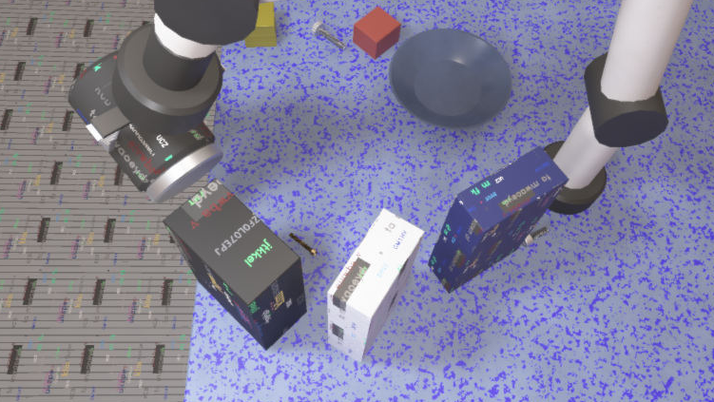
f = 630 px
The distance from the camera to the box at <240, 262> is 50 centimetres.
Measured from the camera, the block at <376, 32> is 76 centimetres away.
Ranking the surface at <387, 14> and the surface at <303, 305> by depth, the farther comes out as the surface at <387, 14>.
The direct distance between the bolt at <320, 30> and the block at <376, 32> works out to 7 centimetres.
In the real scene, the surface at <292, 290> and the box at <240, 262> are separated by 7 centimetres, point to point.
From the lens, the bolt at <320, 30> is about 79 centimetres away.
